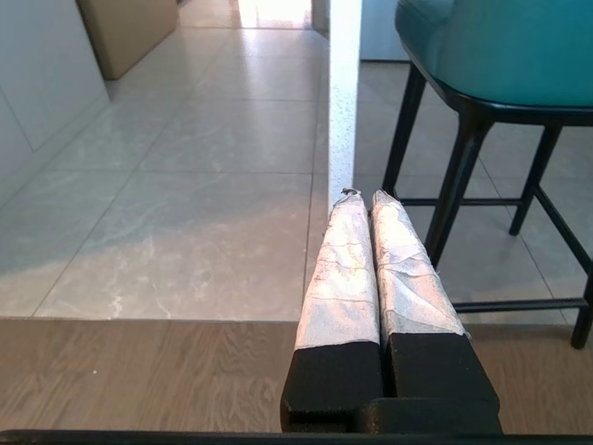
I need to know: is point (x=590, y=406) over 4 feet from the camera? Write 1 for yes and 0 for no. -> 0
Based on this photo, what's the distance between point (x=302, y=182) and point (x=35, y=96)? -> Roughly 3.1 feet
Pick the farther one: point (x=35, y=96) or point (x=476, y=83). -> Point (x=35, y=96)
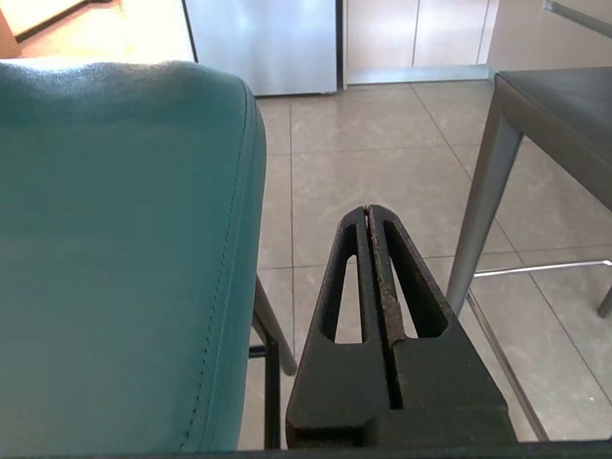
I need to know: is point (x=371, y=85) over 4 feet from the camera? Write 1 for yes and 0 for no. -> 1
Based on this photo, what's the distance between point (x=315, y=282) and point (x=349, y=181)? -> Roughly 1.6 feet
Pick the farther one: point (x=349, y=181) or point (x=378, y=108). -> Point (x=378, y=108)
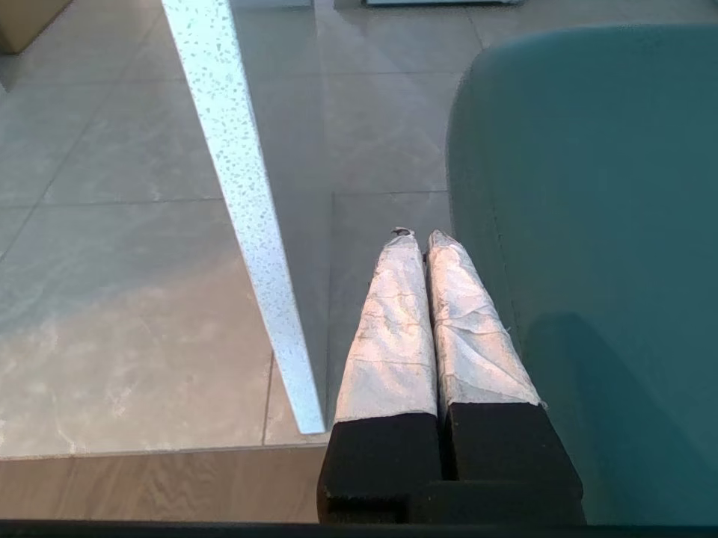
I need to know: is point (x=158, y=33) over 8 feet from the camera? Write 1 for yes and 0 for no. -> 0
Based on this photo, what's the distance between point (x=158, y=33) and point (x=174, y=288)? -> Roughly 4.3 feet
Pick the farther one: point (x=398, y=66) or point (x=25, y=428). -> Point (x=398, y=66)
